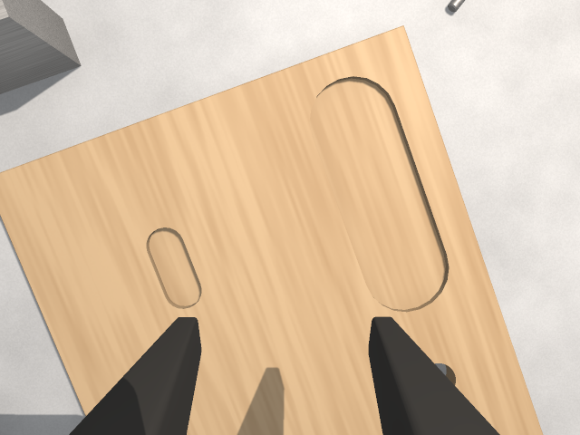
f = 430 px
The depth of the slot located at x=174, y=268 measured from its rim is 0.004 m.
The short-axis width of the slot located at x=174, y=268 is 0.016 m.
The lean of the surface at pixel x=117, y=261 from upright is 90°.
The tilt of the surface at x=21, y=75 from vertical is 0°.
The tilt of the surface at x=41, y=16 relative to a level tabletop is 90°.
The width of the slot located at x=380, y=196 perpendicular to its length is 0.037 m.
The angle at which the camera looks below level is 86°.
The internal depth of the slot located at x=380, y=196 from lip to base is 0.003 m.
